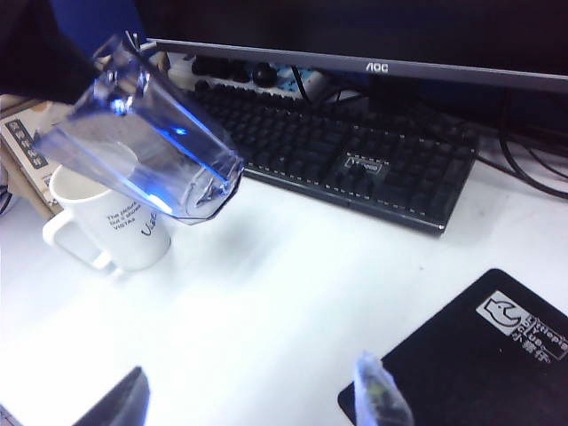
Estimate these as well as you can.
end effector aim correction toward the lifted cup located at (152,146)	Left 6.4 cm; up 0.2 cm.
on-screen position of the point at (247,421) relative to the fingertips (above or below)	Below.
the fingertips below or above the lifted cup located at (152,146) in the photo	Below.
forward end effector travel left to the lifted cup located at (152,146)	13.0 cm.
